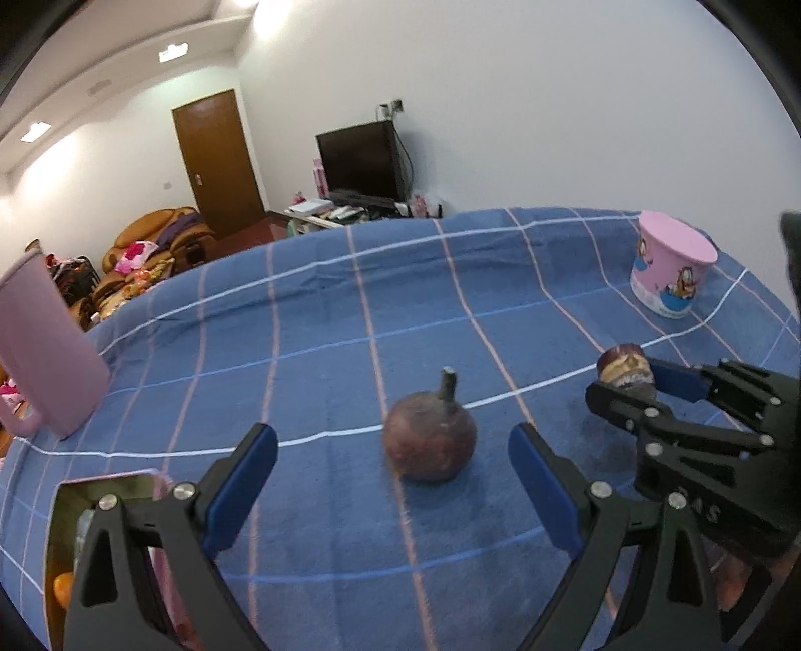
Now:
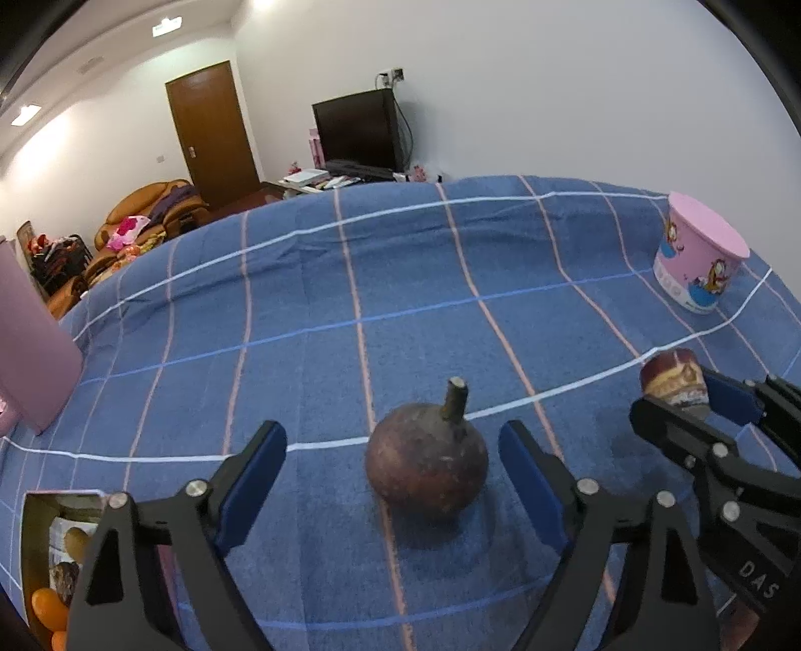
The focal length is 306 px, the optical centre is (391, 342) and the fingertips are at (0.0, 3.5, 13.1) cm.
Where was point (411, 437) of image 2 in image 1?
[414, 411]
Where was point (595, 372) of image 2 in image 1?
[570, 370]
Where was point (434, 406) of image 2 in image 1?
[432, 392]
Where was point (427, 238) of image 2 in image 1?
[427, 267]
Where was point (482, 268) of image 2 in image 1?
[474, 291]
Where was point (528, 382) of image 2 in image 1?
[511, 380]
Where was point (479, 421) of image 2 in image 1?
[470, 410]
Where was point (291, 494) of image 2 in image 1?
[322, 470]
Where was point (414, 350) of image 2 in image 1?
[418, 359]
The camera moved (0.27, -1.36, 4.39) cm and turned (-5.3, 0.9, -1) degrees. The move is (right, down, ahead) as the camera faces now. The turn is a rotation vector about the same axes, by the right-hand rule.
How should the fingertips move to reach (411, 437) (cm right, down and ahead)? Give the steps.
In image 1: (414, 411)
Lens distortion: small
Without the rotation = (414, 411) rotated by (5.3, -0.9, 1) degrees = (408, 382)
Shift in y = 382 - 437 = -55 px
Pixels from centre = 382 - 342 = 40 px
Depth = (focal length × move down - pixels from centre × move ahead) / shift = (306 × (-1.36) - 40 × 4.39) / (-55) = (-416.16 - 175.6) / (-55) = -591.76 / (-55) = 10.8 cm
Right of the camera = (x - centre x) × depth / focal length = (411 - 391) × 10.8 / 306 = 0.7 cm
Down from the camera = (y - centre y) × depth / focal length = (437 - 342) × 10.8 / 306 = 3.4 cm
Offset = (right, down, depth) - fingertips = (0.7, 3.4, 10.8) - (0.0, 3.5, 13.1) = (0.7, -0.1, -2.3) cm
If I closed now, would that point be between the fingertips? yes
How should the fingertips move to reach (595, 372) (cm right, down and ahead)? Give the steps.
In image 1: (570, 370)
Lens distortion: too large to triangulate
Estimated depth ≈ 15.7 cm
Right of the camera ≈ 12.5 cm
Down from the camera ≈ 1.8 cm
Offset = (right, down, depth) - fingertips = (12.5, 1.8, 15.7) - (0.0, 3.5, 13.1) = (12.5, -1.7, 2.6) cm
If I closed now, would that point be between the fingertips? no
